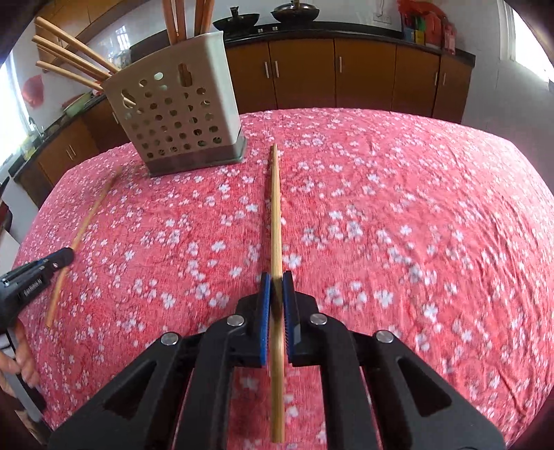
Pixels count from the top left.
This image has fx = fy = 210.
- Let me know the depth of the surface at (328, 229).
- About 156 mm
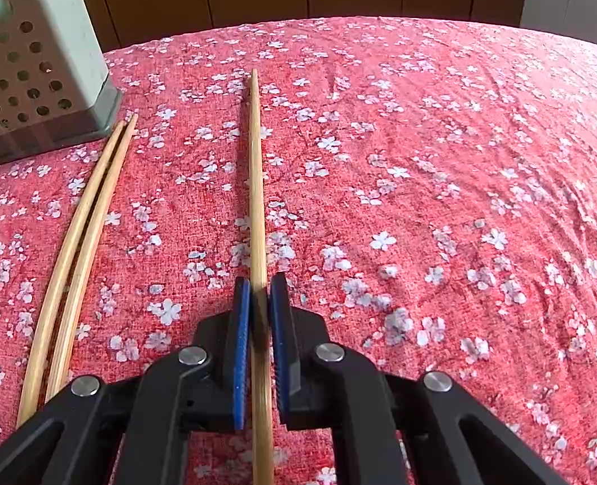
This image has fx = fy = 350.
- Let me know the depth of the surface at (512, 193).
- About 158 mm
